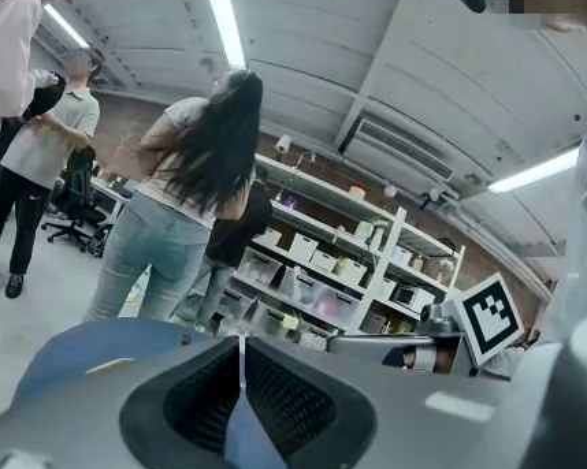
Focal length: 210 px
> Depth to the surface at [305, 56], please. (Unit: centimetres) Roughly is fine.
Estimated at 182 centimetres.
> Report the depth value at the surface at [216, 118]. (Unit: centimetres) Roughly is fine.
It's roughly 55 centimetres from the lens.
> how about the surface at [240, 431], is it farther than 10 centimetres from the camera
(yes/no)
yes
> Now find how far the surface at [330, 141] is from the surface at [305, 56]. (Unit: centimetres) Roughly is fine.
I get 138 centimetres.
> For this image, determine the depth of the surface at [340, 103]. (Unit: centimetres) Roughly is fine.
Its depth is about 230 centimetres.
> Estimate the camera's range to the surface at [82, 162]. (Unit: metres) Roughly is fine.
Roughly 1.49 metres from the viewpoint.
